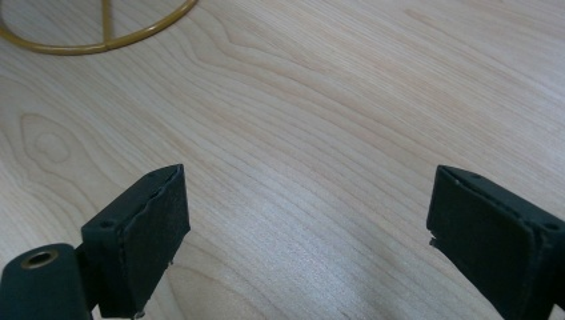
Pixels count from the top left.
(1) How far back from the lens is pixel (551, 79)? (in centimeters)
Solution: 17.4
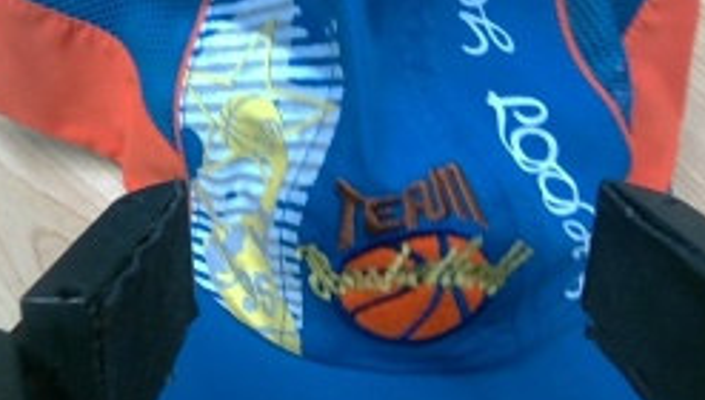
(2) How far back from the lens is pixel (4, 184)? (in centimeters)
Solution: 18.6
